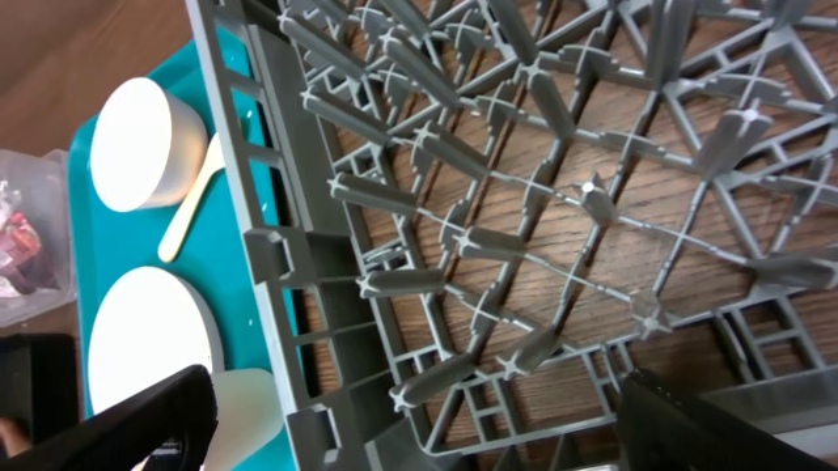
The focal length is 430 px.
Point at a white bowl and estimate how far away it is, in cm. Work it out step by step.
Location: (149, 135)
Endpoints: (115, 209), (172, 96)
Size in pixels = sqrt((172 - 115)**2 + (209 - 96)**2) = 127 px
Real size ~ 11.3 cm
Depth = focal length * real size / size in pixels = 430 * 11.3 / 127 = 38.3 cm
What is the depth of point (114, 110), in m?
0.389
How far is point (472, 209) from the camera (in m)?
0.272
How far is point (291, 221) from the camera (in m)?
0.340
